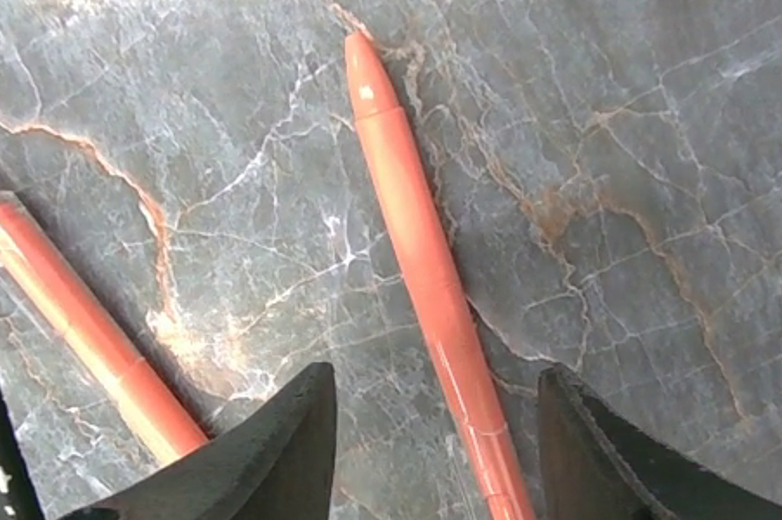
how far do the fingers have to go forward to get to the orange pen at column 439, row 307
0.8 inches.

